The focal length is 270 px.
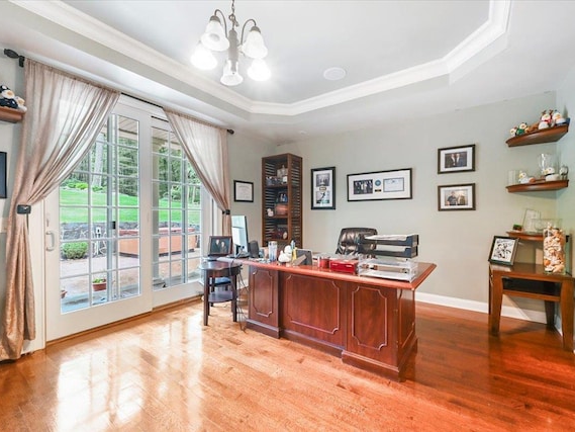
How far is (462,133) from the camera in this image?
3286 mm

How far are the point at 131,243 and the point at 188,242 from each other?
75 cm

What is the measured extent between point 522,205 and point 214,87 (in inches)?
153

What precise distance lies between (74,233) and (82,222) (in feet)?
0.43

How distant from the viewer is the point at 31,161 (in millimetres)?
2429

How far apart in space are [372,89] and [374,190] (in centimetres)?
143

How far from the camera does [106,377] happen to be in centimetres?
208

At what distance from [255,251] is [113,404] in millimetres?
1634

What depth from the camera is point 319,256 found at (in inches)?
98.1

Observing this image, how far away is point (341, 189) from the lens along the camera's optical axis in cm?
434

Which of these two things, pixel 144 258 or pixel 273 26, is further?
pixel 144 258

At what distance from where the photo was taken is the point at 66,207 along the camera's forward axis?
9.18ft

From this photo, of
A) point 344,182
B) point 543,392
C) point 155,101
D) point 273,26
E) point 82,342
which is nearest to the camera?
point 543,392

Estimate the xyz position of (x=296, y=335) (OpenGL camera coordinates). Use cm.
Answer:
(9, -114, -255)

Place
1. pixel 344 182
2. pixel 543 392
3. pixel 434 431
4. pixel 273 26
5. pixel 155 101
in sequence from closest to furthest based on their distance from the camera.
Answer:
pixel 434 431 → pixel 543 392 → pixel 273 26 → pixel 155 101 → pixel 344 182

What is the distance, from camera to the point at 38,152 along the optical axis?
2465mm

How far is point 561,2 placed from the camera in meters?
1.61

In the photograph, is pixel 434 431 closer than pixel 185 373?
Yes

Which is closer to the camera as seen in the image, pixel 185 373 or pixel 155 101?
pixel 185 373

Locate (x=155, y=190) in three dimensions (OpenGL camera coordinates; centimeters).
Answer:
(-167, 32, -350)

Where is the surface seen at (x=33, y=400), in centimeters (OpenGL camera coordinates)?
(-167, -122, -186)

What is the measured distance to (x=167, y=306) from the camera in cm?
358

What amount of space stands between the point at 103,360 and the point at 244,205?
8.91 feet
